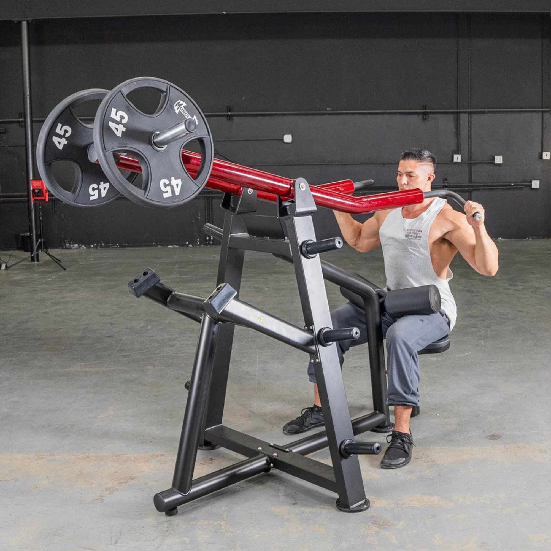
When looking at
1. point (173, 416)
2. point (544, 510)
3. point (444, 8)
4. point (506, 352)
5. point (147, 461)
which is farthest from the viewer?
point (444, 8)

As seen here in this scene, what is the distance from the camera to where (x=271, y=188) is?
212cm

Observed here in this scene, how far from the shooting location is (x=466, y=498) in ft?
7.20

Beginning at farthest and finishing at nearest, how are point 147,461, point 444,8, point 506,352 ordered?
1. point 444,8
2. point 506,352
3. point 147,461

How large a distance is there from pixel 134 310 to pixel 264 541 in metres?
3.36

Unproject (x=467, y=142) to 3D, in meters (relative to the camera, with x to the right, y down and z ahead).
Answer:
(2.61, -1.80, 9.19)

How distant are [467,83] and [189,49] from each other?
377cm

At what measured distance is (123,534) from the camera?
6.62 feet

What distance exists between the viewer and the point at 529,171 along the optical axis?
363 inches

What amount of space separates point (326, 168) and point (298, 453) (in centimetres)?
713

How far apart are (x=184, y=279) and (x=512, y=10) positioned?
512 centimetres

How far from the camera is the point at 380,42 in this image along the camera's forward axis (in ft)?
29.5

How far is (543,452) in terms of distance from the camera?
2.53 m

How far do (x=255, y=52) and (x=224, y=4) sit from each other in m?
1.06

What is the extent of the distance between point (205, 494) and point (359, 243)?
135 centimetres

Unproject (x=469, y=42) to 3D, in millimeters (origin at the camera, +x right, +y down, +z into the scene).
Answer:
(2602, -3125, 9062)

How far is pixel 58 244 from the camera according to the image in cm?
921

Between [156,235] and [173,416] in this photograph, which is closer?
[173,416]

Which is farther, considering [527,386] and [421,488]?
[527,386]

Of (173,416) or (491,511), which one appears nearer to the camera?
(491,511)

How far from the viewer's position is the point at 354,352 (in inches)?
155

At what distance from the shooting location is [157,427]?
2.88 meters

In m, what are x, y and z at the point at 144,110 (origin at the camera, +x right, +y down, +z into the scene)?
(-1.73, -2.18, 8.94)
